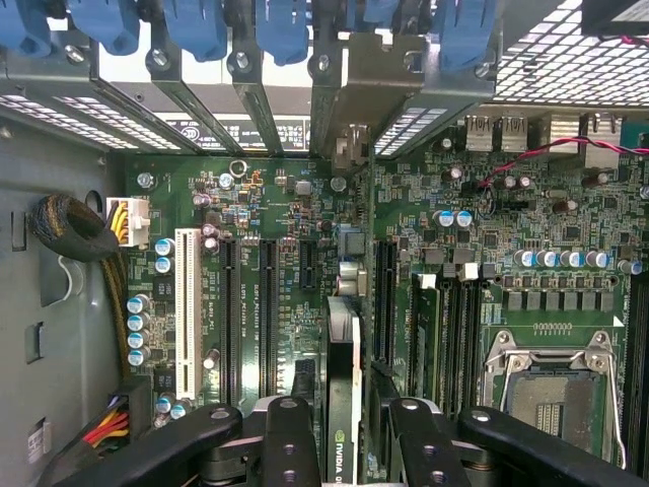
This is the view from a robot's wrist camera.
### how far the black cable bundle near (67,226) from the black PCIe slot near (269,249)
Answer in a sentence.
Measured in 3D, the distance from the black cable bundle near (67,226) to the black PCIe slot near (269,249) is 9.2 cm.

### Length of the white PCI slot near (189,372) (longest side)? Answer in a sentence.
From one end to the other, the white PCI slot near (189,372) is roughly 8.5 cm.

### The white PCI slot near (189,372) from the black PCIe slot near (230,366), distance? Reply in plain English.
Straight-line distance, the white PCI slot near (189,372) to the black PCIe slot near (230,366): 2.1 cm.

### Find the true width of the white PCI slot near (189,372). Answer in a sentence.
The estimated width of the white PCI slot near (189,372) is 1.2 cm.

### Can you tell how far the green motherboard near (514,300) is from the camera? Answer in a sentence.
Measured from the camera, the green motherboard near (514,300) is 21.4 cm away.

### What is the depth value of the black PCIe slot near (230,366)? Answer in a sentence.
Along the camera's viewing axis, the black PCIe slot near (230,366) is 21.1 cm out.

